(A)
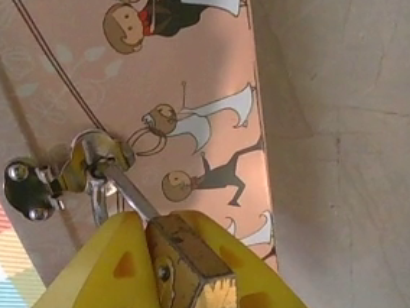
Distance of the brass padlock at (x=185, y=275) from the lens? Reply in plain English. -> Approximately 11.0 centimeters.
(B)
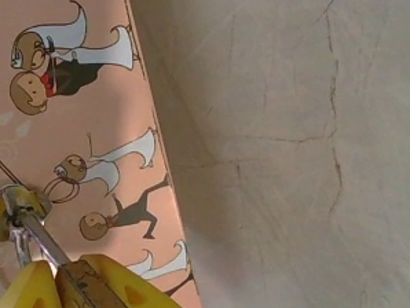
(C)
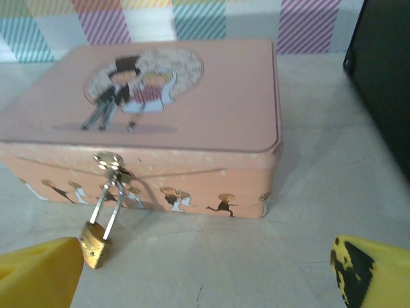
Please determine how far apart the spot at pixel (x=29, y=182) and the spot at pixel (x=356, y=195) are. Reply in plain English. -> That's roughly 30.3 centimeters.
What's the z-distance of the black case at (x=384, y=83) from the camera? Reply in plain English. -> The black case at (x=384, y=83) sits about 24.7 centimeters away.
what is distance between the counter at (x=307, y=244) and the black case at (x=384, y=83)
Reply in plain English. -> My estimate is 17.7 centimeters.
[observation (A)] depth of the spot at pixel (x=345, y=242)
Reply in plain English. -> It's 22.3 centimeters away.
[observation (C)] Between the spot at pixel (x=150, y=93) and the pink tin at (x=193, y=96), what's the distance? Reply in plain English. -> The distance is about 3.9 centimeters.
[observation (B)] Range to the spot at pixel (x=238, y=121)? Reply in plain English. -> The camera is 19.1 centimeters from the spot at pixel (x=238, y=121).
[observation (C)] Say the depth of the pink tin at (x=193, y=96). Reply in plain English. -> That's 21.1 centimeters.
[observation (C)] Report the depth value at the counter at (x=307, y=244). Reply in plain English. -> Roughly 20.2 centimeters.
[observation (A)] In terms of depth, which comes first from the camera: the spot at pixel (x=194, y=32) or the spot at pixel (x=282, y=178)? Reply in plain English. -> That would be the spot at pixel (x=194, y=32).
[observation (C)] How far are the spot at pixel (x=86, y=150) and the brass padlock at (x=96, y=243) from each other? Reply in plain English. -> Approximately 7.3 centimeters.
